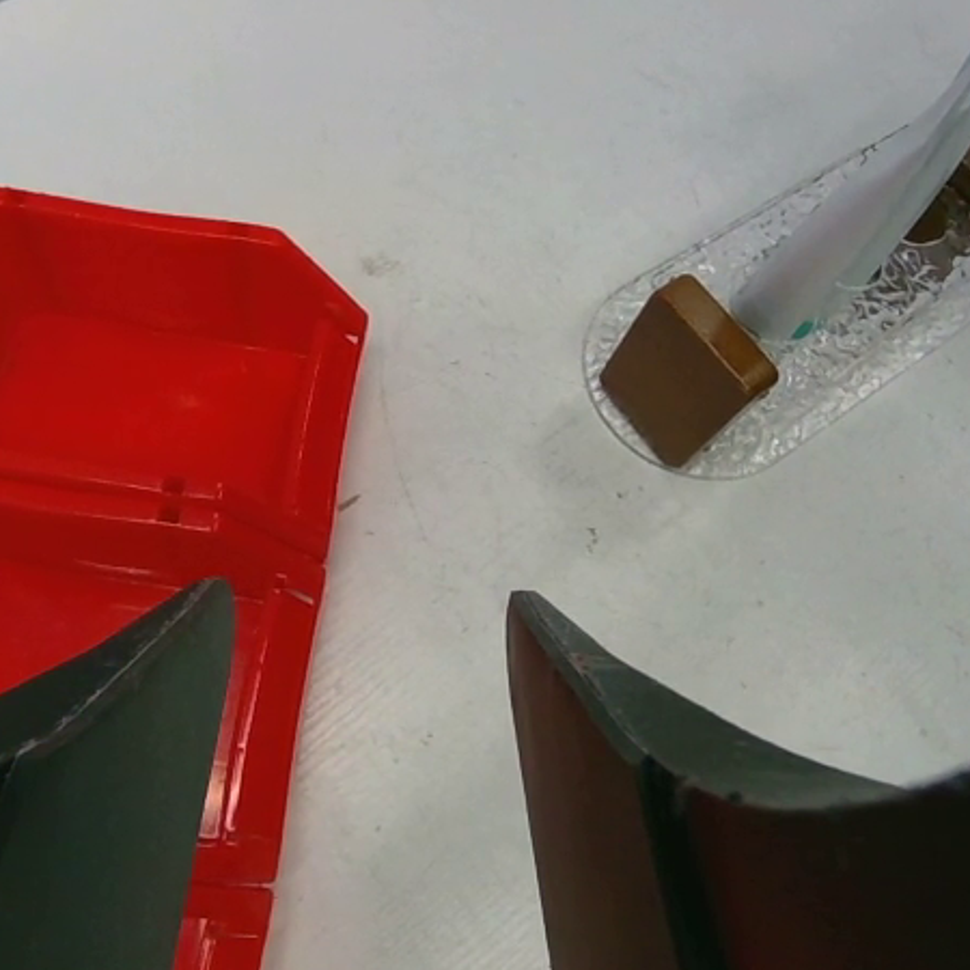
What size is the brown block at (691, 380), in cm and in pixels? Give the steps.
Physical span ≈ 5.7 cm
Endpoints: (637, 320), (728, 421)
Span in pixels = √((728 − 637)² + (421 − 320)²) = 136 px
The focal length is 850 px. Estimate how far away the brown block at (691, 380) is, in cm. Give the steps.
Depth = focal length × physical span ÷ span in pixels = 850 × 5.7 ÷ 136 = 35.6 cm
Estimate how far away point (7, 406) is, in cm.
38.1
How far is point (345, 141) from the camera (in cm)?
45.7
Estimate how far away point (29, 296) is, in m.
0.38
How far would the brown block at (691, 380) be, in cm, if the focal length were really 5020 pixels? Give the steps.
Depth = focal length × physical span ÷ span in pixels = 5020 × 5.7 ÷ 136 = 210.4 cm
